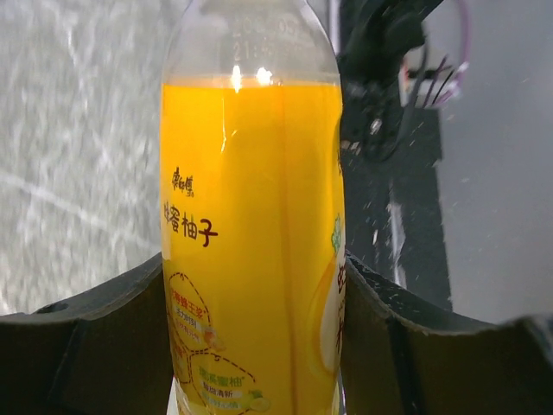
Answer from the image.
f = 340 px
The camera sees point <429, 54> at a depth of 0.41 m.
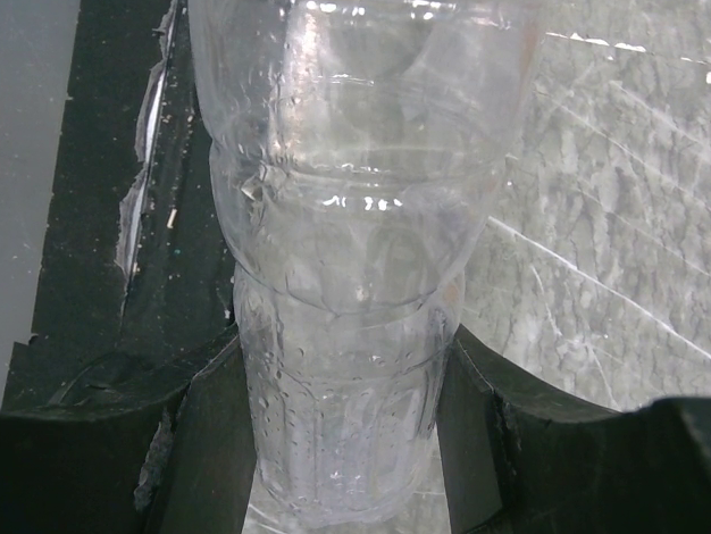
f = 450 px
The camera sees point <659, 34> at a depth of 0.26 m.
